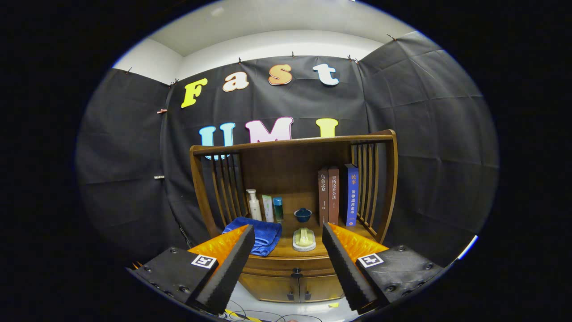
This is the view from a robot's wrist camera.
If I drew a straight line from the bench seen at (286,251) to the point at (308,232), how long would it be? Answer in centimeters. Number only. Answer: 11.1
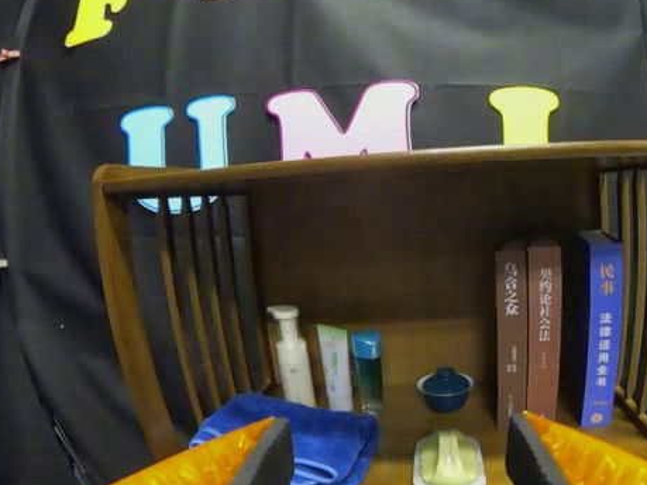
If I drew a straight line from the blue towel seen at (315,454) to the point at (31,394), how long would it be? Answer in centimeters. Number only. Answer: 114.9
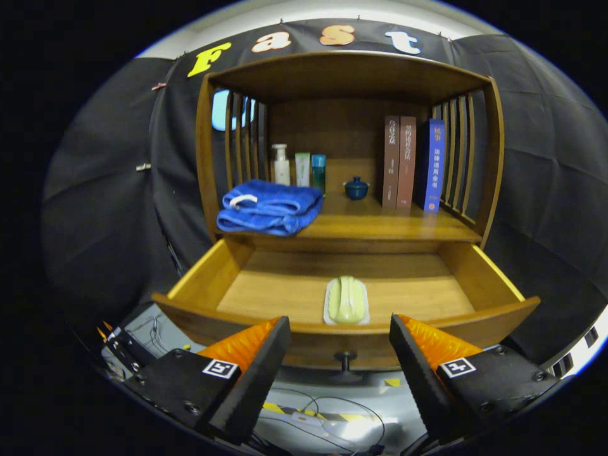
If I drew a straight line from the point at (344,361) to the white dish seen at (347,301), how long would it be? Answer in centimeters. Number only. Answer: 13.1
